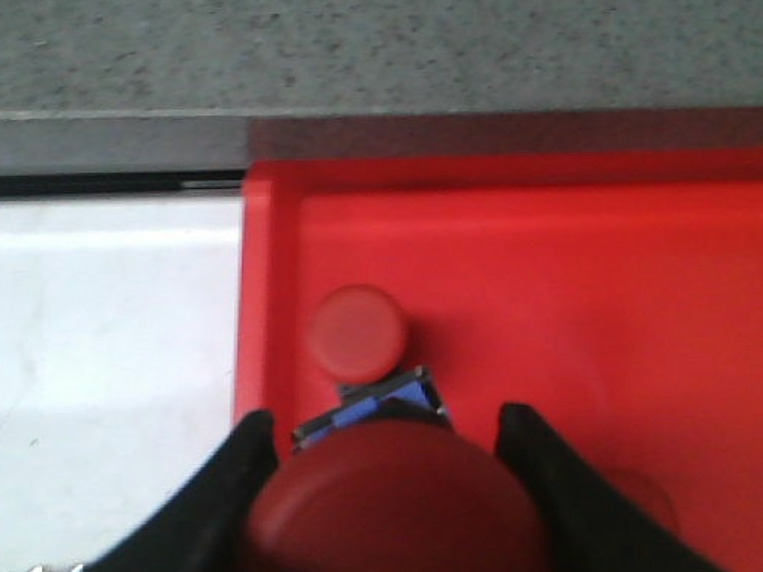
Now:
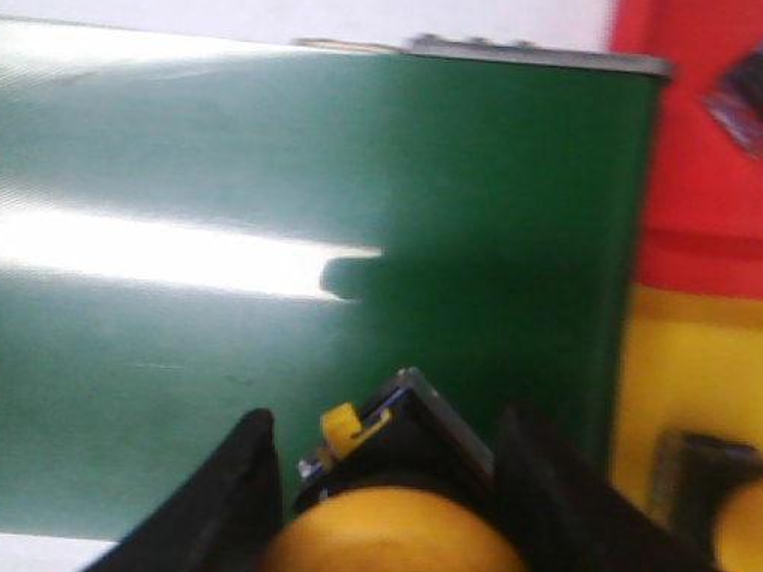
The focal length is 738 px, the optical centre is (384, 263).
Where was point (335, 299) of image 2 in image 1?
out of view
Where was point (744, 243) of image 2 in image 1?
out of view
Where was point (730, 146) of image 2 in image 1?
hidden
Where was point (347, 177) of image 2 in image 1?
out of view
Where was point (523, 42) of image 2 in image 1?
hidden
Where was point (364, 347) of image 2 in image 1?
out of view
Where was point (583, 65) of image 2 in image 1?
hidden
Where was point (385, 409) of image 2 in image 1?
moved
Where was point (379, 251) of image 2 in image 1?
out of view
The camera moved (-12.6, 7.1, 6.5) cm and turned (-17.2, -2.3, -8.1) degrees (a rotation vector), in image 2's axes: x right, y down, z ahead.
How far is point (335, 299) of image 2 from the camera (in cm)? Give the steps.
In image 1: out of view, so can't triangulate
Depth ≈ 21.5 cm
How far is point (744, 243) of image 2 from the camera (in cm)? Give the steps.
In image 1: out of view, so can't triangulate
Depth ≈ 27.3 cm
